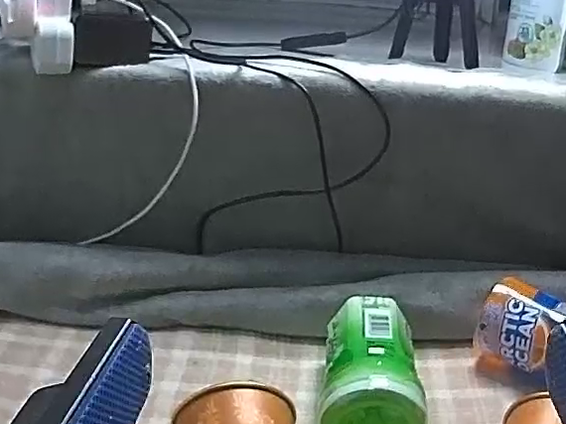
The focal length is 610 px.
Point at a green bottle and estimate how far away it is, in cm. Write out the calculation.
Pixel: (371, 380)
Opposite edges: (320, 381), (422, 381)
Size in pixels = 422 - 320 = 102 px
True size ≈ 6.1 cm
Depth = focal length × true size / size in pixels = 610 × 6.1 / 102 = 36.5 cm
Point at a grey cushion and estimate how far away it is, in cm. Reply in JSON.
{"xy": [509, 172], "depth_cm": 49.5}
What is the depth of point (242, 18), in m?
1.204
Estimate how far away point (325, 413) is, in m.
0.332
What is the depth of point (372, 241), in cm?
50.7
